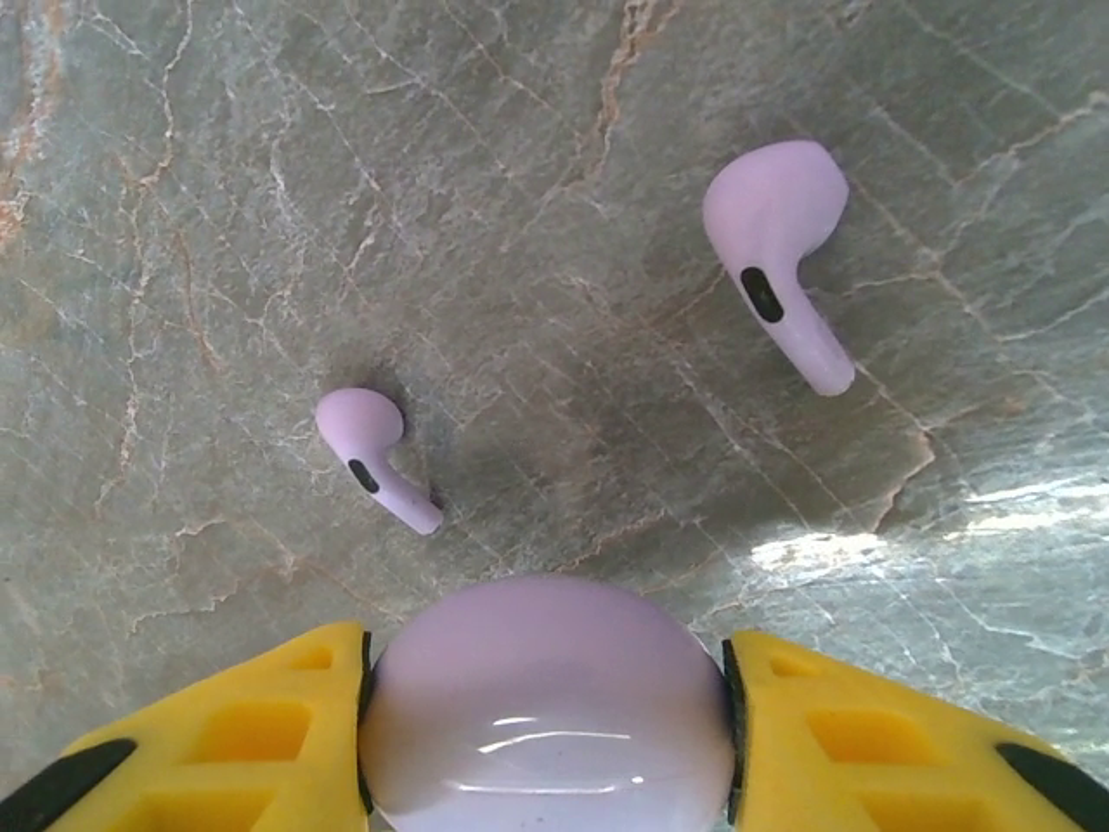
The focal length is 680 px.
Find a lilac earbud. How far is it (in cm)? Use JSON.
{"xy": [373, 455], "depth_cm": 12.0}
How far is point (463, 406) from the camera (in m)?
0.122
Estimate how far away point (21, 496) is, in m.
0.208
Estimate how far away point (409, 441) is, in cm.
13.1
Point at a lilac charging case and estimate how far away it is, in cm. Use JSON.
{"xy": [546, 702], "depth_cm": 7.8}
